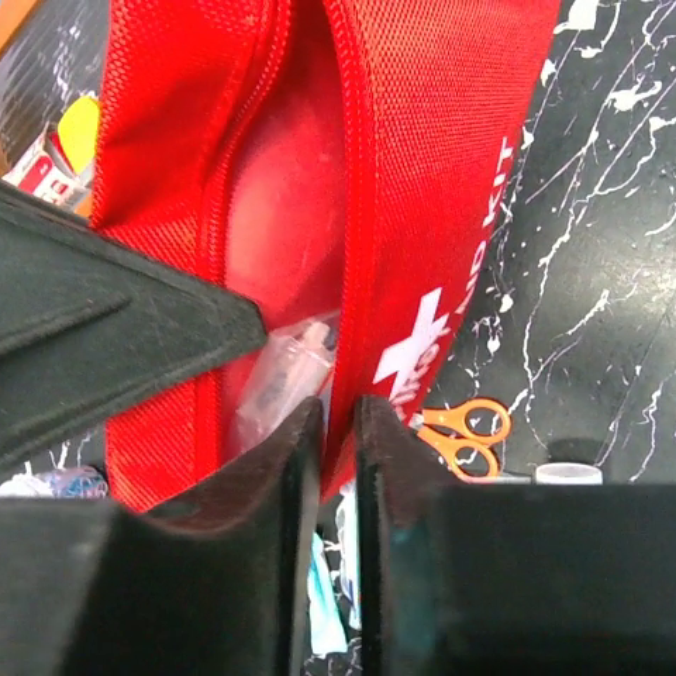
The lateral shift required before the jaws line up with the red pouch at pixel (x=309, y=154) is 0.5 cm to the left.
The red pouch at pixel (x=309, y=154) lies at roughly 13.0 cm from the camera.
